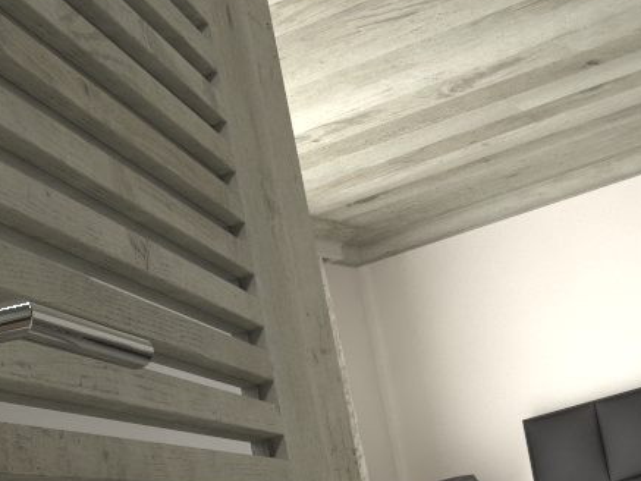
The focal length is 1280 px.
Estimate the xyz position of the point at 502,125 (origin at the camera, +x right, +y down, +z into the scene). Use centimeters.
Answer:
(77, -50, 561)

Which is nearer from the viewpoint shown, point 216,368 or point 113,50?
point 113,50

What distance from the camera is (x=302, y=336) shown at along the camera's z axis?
1775 mm

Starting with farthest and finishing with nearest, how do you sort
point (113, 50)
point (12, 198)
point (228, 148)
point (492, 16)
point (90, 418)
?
point (492, 16) → point (228, 148) → point (113, 50) → point (90, 418) → point (12, 198)

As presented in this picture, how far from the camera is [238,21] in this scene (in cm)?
186

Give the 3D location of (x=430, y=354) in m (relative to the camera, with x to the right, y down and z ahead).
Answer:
(0.58, 0.61, 6.97)

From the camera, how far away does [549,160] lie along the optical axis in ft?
20.5

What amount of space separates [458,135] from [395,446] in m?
2.09

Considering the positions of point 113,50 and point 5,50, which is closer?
point 5,50

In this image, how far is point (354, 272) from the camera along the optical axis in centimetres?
727

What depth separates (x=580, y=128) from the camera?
582 cm

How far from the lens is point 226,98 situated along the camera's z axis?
1.70 m

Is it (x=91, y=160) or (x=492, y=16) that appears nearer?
(x=91, y=160)

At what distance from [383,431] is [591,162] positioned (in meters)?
1.85

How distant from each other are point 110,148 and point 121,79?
7 cm

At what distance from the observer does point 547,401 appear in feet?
21.5

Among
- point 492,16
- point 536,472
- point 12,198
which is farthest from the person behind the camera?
point 536,472

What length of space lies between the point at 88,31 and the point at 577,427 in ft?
17.6

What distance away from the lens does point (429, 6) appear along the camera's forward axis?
430 cm

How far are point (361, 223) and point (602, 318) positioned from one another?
133cm

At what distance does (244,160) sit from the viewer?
5.59 feet

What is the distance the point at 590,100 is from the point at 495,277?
62.5 inches

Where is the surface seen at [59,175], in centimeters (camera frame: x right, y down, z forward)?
(-21, -5, 117)
